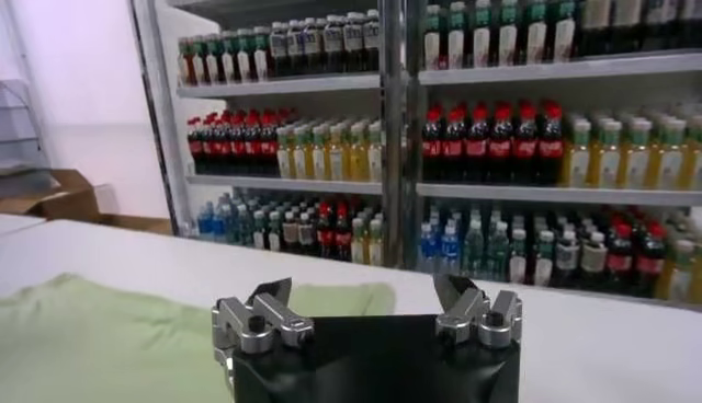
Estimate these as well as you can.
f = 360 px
- Farther one, the point at 98,152 or the point at 332,277? Answer in a sentence.
- It would be the point at 98,152.
- Guess how far the point at 40,67 is from the lens. Answer in a sentence.
- The depth is 2.47 m.
- Taking depth into account, what's the distance between the point at 687,146 and the point at 98,152? Tell me briefly.
- Around 3.13 m.
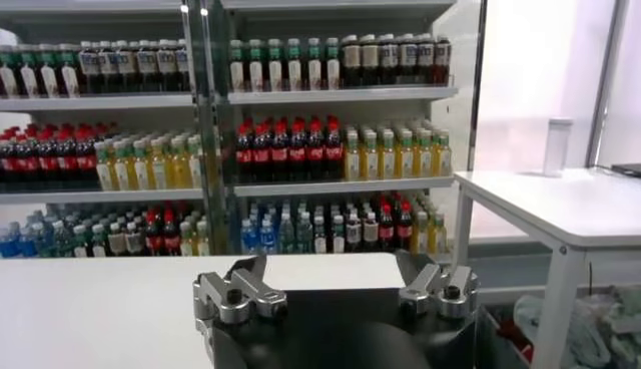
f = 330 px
- Farther one, the point at 281,33 or the point at 168,276? Answer in a sentence.
- It would be the point at 281,33.
- Guess how far the point at 284,112 is from the lens. Answer in a sentence.
- The depth is 1.55 m.
- Taking depth into account, what's the distance between the point at 581,318 and the point at 379,163? Tell me briefly.
- Around 0.89 m.
